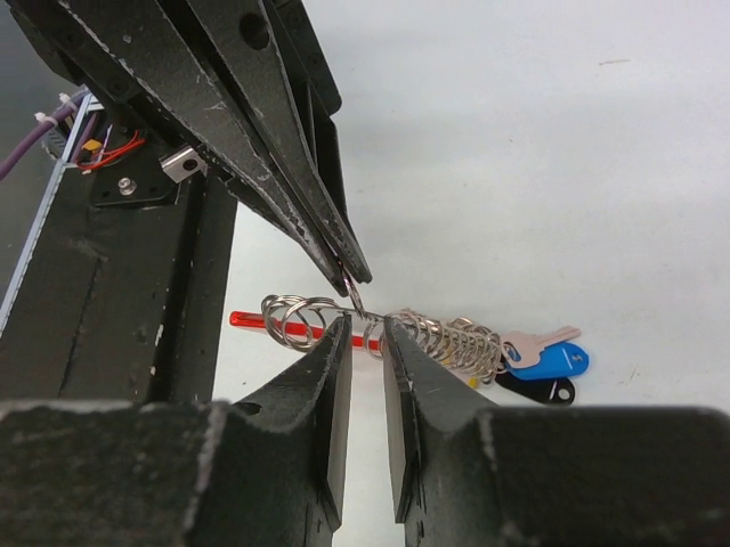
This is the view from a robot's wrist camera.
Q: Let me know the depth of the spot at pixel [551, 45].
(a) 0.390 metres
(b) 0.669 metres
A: a
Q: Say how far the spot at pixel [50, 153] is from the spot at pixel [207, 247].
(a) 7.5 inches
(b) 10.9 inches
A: a
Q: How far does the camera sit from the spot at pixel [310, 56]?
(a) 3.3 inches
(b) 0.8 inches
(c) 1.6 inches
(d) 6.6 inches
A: d
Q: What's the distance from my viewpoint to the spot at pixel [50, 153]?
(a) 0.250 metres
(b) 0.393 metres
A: b
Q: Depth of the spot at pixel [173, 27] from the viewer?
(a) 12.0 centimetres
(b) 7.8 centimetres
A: a
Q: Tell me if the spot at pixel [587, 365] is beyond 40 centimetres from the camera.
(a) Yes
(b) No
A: b
